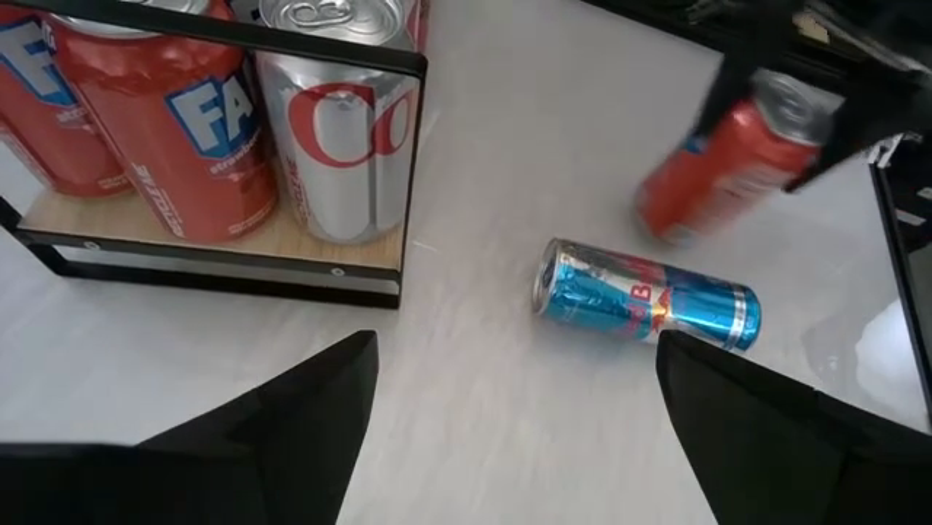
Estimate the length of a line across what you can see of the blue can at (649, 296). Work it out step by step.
Actual size: about 4.8 cm
Endpoints: (638, 339), (658, 264)
Size in the image = sqrt((658 - 638)^2 + (339 - 264)^2) = 78 px
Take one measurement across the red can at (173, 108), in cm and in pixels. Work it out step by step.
Actual size: about 6.2 cm
Endpoints: (116, 146), (244, 64)
Size in the image = sqrt((244 - 116)^2 + (146 - 64)^2) = 152 px
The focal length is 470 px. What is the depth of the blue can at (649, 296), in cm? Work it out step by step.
Depth = focal length * actual size / size in the image = 470 * 4.8 / 78 = 28.9 cm
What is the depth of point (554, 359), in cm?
30.4
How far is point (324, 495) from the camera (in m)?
0.078
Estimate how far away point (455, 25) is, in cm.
47.4
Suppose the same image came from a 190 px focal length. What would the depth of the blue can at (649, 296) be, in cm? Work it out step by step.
Depth = focal length * actual size / size in the image = 190 * 4.8 / 78 = 11.7 cm
